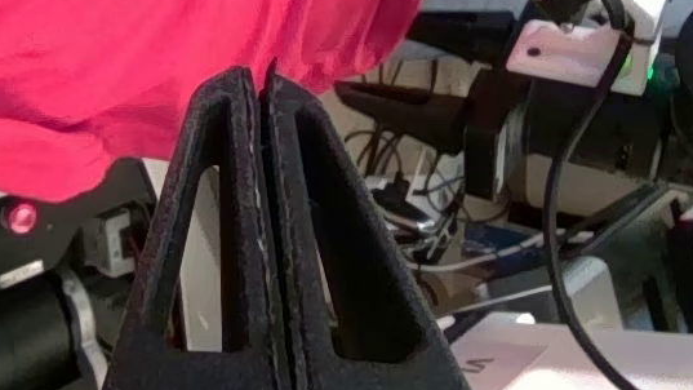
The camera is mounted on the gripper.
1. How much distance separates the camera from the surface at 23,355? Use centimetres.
The surface at 23,355 sits about 68.8 cm away.
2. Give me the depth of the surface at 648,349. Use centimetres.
39.9 cm or so.
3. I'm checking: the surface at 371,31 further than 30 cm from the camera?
yep
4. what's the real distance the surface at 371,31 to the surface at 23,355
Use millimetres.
That's roughly 436 mm.
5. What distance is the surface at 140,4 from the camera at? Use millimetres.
About 318 mm.
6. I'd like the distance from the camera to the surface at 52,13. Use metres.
It's 0.287 m away.
